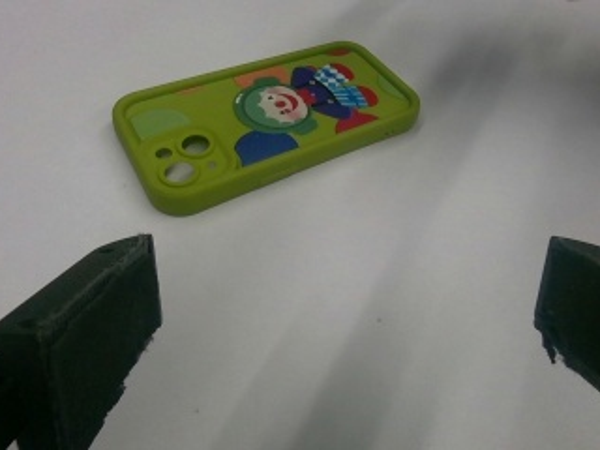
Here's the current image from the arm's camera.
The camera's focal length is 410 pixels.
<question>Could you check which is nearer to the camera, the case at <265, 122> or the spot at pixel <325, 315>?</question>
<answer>Looks like the spot at pixel <325, 315>.</answer>
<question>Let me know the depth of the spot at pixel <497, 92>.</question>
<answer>Somewhere near 10.0 inches.</answer>
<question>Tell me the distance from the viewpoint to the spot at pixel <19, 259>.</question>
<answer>That's 6.2 inches.</answer>
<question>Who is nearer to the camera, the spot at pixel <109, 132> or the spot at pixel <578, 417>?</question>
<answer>The nearer one is the spot at pixel <578, 417>.</answer>
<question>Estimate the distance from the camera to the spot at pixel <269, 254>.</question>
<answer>I'd estimate 6.6 inches.</answer>
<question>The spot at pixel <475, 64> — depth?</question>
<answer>That's 10.6 inches.</answer>
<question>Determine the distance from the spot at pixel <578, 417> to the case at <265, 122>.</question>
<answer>My estimate is 6.9 inches.</answer>
